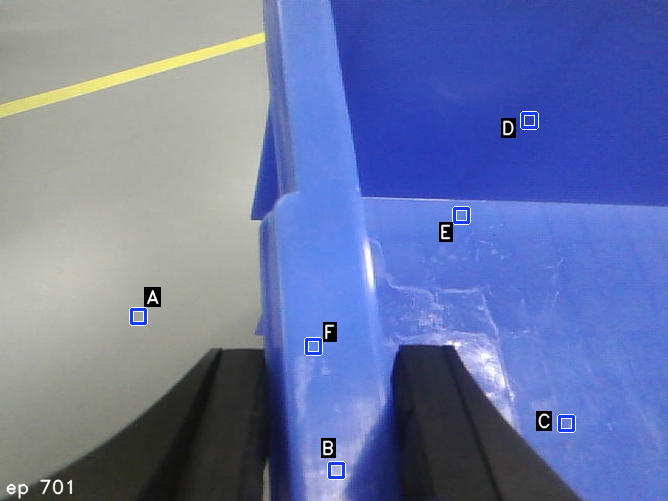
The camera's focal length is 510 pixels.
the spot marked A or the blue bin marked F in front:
the blue bin marked F
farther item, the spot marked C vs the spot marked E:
the spot marked E
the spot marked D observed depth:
0.282 m
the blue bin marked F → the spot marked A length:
1.185 m
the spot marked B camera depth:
0.088 m
